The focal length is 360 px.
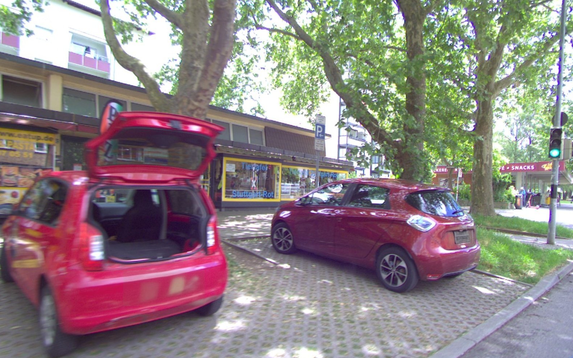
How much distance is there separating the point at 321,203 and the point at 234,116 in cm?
964

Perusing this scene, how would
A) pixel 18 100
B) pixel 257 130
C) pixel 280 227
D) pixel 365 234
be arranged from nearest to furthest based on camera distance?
pixel 365 234
pixel 280 227
pixel 18 100
pixel 257 130

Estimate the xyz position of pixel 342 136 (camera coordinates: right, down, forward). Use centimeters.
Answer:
(744, -535, 4809)

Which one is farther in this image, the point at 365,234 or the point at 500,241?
the point at 500,241

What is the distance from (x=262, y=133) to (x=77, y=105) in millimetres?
8082

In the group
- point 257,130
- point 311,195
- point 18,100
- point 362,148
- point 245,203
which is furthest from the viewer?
point 257,130

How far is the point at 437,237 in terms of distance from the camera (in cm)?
492

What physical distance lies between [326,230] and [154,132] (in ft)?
12.0

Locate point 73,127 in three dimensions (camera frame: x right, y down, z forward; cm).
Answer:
(-567, -132, 954)

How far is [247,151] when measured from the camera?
13905 millimetres

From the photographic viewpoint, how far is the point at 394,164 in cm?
813

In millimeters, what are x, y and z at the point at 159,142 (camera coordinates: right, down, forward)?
(-1106, -308, 3126)

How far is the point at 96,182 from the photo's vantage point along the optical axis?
3.06 meters

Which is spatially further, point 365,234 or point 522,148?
point 522,148

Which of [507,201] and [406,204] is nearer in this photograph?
[406,204]

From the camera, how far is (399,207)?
207 inches

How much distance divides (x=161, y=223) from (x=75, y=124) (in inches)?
254

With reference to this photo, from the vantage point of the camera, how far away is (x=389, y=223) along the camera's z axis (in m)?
5.22

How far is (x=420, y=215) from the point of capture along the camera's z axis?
4947mm

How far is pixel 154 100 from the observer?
652 cm

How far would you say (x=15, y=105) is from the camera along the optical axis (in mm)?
8504

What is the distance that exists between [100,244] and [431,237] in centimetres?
407

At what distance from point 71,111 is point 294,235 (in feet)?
26.5
